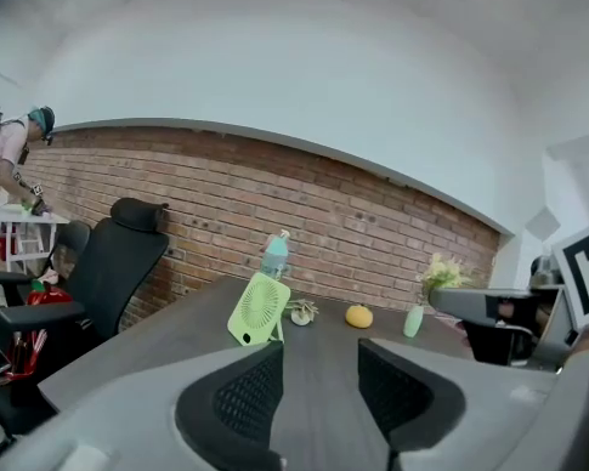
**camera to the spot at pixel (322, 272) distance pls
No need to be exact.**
88 centimeters

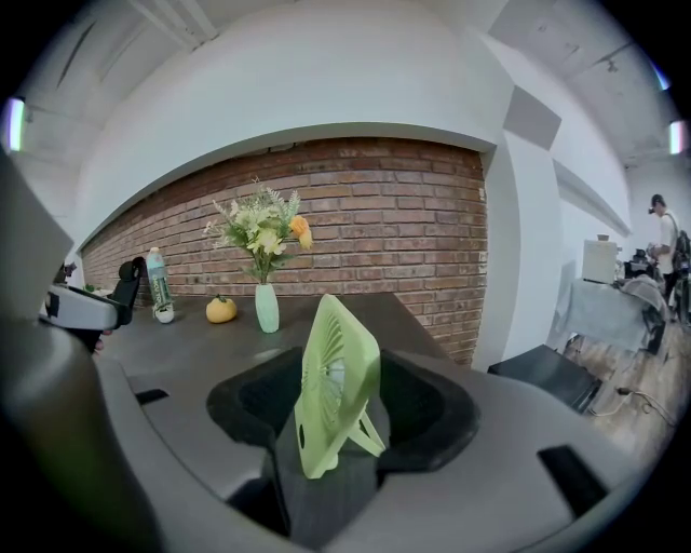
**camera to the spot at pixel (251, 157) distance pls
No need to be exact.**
63 centimeters

